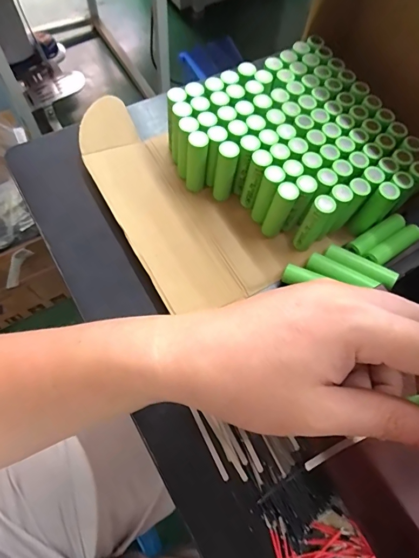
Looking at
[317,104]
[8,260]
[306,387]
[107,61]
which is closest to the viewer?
[306,387]

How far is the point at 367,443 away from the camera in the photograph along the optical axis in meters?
0.22

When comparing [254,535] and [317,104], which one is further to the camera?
[317,104]

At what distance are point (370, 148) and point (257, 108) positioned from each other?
0.358ft

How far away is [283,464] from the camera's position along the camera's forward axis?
0.28 m

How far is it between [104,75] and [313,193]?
141.2 centimetres

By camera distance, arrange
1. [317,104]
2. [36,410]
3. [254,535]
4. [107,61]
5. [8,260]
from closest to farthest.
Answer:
[36,410] → [254,535] → [317,104] → [8,260] → [107,61]

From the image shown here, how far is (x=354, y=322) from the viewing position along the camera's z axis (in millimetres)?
164

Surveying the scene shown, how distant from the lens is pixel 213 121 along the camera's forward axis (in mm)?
335

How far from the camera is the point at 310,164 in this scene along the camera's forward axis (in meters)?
0.32

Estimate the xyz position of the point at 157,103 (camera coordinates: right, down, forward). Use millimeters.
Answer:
(-59, -201, 425)

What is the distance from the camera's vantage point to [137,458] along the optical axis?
0.36m

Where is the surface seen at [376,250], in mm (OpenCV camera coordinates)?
(156, -26, 346)

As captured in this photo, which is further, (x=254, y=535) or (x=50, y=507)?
(x=50, y=507)

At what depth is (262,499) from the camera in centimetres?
26.9

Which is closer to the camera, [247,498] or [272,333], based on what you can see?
[272,333]

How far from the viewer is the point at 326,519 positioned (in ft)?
0.88

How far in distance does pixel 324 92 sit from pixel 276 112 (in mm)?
58

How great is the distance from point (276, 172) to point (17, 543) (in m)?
0.42

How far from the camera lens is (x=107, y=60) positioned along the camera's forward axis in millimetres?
1442

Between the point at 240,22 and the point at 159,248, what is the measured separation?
1695 mm

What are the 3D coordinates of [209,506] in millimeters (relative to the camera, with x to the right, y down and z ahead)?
(0, 167, 271)

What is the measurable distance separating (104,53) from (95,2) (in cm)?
21.5
